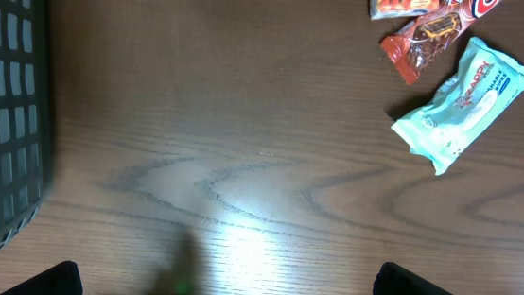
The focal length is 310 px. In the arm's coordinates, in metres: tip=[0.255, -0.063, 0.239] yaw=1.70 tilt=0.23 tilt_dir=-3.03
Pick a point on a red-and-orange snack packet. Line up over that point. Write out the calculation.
Red-and-orange snack packet: at (411, 47)
Spot straight below the gripper: (224, 149)
Offset right in the image ≈ 0.181 m
Offset up in the image ≈ 0.106 m
Image right, in the arm's axes = (cos(yaw), sin(yaw)) = (cos(1.70), sin(1.70)) = (-0.129, 0.992)
Image up, in the arm's axes = (-sin(yaw), cos(yaw)) = (-0.992, -0.129)
Move = offset right × image right + offset up × image up = 0.181 × (-0.129, 0.992) + 0.106 × (-0.992, -0.129) = (-0.129, 0.166) m
Goal = tip + move = (0.255, -0.063) + (-0.129, 0.166) = (0.126, 0.103) m
Distance to move = √((-0.129)² + 0.166²) = 0.210 m
Lined up before the move (within 0.02 m)? 0.210 ≥ 0.02, so no
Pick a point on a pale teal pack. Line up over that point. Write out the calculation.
Pale teal pack: at (444, 126)
Spot straight below the gripper: (224, 149)
Offset right in the image ≈ 0.210 m
Offset up in the image ≈ 0.032 m
Image right, in the arm's axes = (cos(yaw), sin(yaw)) = (cos(1.70), sin(1.70)) = (-0.129, 0.992)
Image up, in the arm's axes = (-sin(yaw), cos(yaw)) = (-0.992, -0.129)
Move = offset right × image right + offset up × image up = 0.210 × (-0.129, 0.992) + 0.032 × (-0.992, -0.129) = (-0.059, 0.204) m
Goal = tip + move = (0.255, -0.063) + (-0.059, 0.204) = (0.196, 0.141) m
Distance to move = √((-0.059)² + 0.204²) = 0.212 m
Lined up before the move (within 0.02 m)? 0.212 ≥ 0.02, so no
